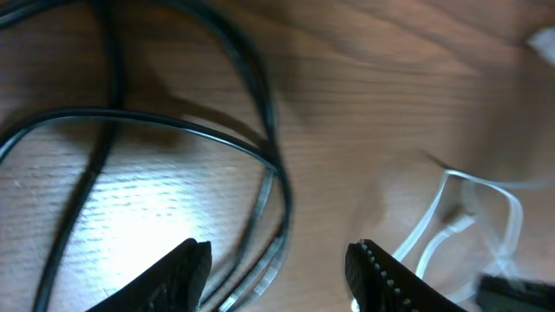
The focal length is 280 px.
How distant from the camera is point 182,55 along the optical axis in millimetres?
107

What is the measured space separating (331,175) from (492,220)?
209mm

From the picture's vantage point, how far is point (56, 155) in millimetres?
101

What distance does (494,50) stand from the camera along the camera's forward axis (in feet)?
0.588

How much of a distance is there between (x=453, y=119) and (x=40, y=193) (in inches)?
8.82

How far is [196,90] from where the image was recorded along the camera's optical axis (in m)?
0.113

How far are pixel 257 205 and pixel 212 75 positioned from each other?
6.8cm

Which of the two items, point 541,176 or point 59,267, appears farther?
point 541,176

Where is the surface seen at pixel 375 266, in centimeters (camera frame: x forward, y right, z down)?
(7.8, 2.7, 3.1)

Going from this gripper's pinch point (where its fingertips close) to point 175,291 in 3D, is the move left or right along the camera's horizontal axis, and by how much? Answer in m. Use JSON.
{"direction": "left", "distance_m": 0.027}

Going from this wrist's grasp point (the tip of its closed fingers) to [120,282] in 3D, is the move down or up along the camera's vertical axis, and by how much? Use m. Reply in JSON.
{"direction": "down", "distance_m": 0.025}

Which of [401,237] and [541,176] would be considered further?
[541,176]

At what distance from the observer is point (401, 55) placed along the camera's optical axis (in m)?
0.149

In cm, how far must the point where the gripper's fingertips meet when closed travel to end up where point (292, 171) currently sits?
5.9

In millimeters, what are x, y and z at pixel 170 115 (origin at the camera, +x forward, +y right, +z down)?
(113, -44, -16)

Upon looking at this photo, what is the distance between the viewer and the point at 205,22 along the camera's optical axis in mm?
105

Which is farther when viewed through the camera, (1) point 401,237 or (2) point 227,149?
(1) point 401,237

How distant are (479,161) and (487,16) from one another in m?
0.107

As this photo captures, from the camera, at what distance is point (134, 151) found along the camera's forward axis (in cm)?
11.2

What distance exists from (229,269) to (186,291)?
74 millimetres

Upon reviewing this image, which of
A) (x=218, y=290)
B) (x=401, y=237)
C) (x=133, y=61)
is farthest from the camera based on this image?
(x=401, y=237)

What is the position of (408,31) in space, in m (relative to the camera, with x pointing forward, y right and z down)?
(0.145, 0.067, -0.065)

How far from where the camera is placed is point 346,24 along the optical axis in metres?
0.130

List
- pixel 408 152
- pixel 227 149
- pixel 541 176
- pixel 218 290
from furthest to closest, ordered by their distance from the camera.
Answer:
pixel 541 176 → pixel 408 152 → pixel 218 290 → pixel 227 149

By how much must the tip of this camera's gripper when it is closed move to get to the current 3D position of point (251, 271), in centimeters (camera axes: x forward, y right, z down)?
(6.6, -1.5, 3.2)

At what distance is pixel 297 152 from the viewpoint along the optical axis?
0.144m

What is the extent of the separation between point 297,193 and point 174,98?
0.080 meters
